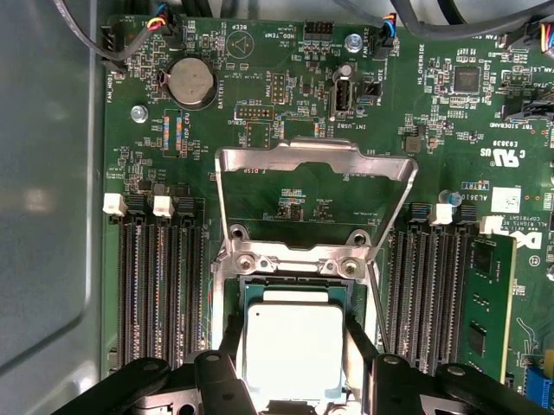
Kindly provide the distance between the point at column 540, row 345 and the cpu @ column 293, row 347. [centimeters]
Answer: approx. 11.8 centimeters
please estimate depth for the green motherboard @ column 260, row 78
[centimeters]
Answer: approx. 15.4 centimeters
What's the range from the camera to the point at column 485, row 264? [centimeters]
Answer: approx. 14.1 centimeters
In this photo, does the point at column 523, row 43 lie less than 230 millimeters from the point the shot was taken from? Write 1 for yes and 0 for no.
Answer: 1
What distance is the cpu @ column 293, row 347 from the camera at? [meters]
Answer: approx. 0.150 meters
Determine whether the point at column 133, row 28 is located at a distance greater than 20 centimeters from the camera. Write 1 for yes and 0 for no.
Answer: 0
